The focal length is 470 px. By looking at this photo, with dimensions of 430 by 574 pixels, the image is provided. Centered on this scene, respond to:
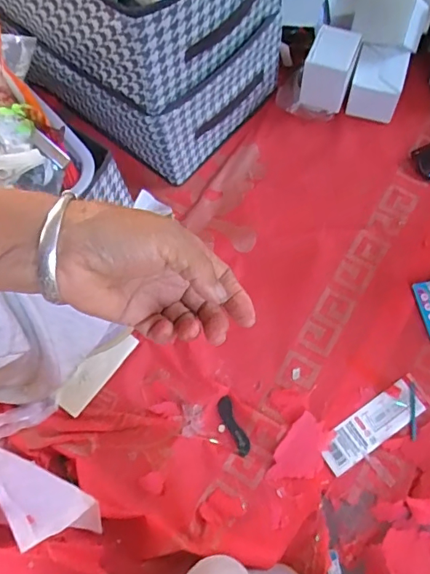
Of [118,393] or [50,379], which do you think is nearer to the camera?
[50,379]

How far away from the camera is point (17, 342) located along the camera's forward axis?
18.63 inches

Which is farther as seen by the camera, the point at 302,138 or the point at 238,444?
the point at 302,138

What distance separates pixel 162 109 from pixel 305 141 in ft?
0.929

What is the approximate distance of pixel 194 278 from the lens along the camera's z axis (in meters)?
0.266

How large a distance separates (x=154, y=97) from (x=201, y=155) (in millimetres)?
194

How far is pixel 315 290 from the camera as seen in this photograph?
2.349ft

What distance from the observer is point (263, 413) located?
0.656 metres

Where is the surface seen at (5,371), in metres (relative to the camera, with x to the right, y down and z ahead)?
(-0.251, 0.102, 0.567)

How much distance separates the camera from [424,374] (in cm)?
66.0

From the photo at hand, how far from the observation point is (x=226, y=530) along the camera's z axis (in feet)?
1.901

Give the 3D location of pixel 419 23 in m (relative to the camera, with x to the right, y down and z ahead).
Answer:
(0.334, -0.430, 0.765)

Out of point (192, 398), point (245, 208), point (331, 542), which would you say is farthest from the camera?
point (245, 208)

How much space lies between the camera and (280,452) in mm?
634

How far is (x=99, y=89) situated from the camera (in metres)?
0.688

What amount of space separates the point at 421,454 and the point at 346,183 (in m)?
0.429

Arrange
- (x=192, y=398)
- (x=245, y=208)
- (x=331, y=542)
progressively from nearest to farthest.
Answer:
1. (x=331, y=542)
2. (x=192, y=398)
3. (x=245, y=208)

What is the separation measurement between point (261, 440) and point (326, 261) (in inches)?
11.37

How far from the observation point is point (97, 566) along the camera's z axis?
590 mm

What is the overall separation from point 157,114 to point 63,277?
455 mm

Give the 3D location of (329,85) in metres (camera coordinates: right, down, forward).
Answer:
(0.189, -0.333, 0.775)

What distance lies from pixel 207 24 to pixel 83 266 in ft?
1.508
